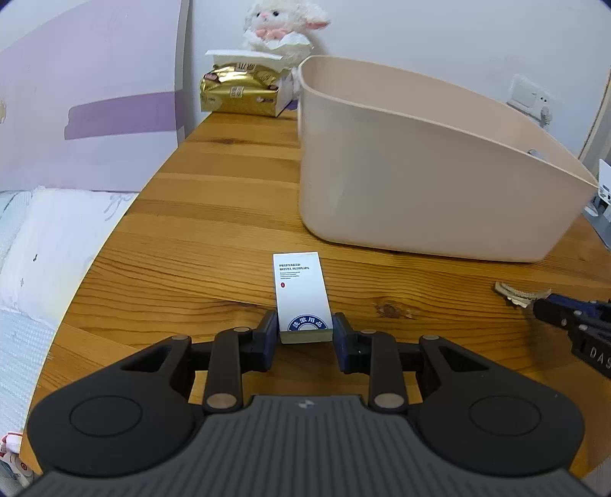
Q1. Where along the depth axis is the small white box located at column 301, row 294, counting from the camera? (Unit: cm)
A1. 16.5 cm or so.

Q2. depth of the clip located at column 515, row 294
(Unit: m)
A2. 0.209 m.

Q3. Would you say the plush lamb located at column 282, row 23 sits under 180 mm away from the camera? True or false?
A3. false

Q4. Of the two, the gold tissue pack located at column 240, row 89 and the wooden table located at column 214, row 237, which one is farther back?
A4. That would be the gold tissue pack.

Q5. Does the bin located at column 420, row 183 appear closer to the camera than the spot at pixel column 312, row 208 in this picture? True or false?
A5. true

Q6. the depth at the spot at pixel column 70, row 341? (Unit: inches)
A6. It's 5.7 in away.

